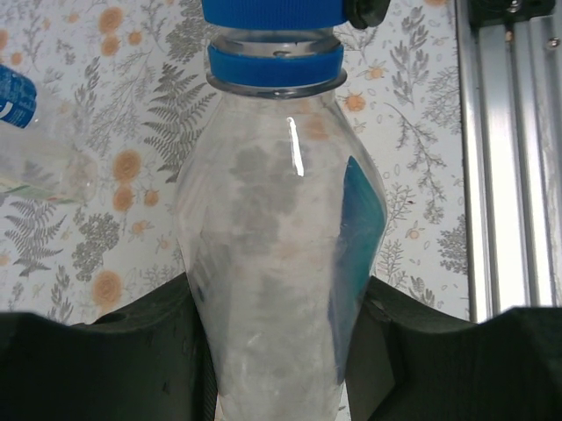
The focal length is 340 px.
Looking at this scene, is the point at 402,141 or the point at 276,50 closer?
the point at 276,50

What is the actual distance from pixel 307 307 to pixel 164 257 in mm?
328

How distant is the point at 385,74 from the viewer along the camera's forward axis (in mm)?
353

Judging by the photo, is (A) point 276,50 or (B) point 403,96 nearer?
(A) point 276,50

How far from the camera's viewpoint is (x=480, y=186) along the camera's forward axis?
31.3 centimetres

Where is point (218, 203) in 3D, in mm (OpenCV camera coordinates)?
(-13, -2, 78)

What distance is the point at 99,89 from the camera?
0.449 m

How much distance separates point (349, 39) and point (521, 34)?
0.534 feet

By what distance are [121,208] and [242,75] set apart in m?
0.388

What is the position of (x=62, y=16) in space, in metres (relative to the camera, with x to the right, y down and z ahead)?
(-0.310, -0.282, 0.491)

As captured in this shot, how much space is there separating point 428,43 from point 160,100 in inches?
12.15

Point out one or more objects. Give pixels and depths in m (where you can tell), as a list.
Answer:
- aluminium rail (509, 159): 0.311 m
- clear crinkly bottle (263, 219)
- blue ring (274, 66)

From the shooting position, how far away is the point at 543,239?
293 mm

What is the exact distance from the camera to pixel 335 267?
0.081 meters

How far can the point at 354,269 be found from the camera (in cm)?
8.5

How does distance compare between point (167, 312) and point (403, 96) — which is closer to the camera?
point (167, 312)

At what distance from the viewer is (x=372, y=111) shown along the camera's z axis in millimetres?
350

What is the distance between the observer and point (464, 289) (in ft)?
0.991
